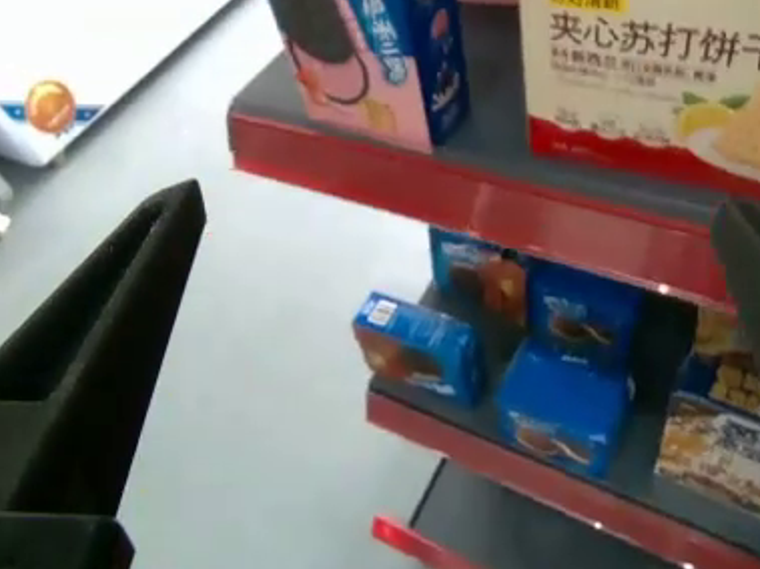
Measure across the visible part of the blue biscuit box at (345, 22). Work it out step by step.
Actual size ≈ 10.2 cm
Endpoints: (281, 32), (458, 6)
Size in the image = √((458 − 281)² + (32 − 6)²) = 179 px
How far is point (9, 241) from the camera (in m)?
1.863
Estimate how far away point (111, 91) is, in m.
2.140
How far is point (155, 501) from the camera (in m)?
1.323
